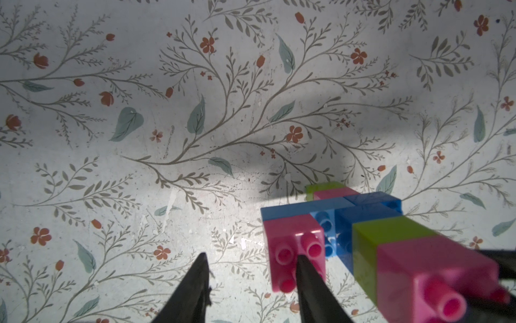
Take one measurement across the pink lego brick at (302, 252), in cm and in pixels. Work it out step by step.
True size ≈ 2.9 cm
Opposite edges: (269, 257), (324, 249)
Size in pixels = √((324 - 269)² + (257 - 249)²) = 56 px
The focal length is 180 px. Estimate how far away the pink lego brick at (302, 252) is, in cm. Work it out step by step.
Distance = focal length · true size / size in pixels = 180 · 2.9 / 56 = 9.3 cm
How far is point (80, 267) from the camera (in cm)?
16.6
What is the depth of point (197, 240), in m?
0.173
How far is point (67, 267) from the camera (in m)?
0.165
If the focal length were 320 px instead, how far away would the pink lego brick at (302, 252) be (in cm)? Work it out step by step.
Distance = focal length · true size / size in pixels = 320 · 2.9 / 56 = 16.6 cm
